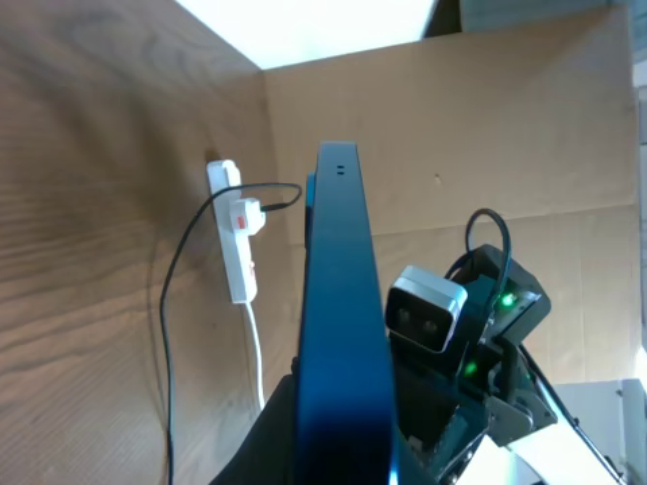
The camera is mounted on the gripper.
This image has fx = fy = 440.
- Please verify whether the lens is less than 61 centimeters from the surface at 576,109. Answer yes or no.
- No
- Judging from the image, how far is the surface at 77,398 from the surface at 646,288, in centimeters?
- 345.0 centimeters
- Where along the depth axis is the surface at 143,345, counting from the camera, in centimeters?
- 40.5 centimeters
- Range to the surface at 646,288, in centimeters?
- 285.5 centimeters
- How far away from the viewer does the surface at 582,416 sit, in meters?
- 3.520 meters
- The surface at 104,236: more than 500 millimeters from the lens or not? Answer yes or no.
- No
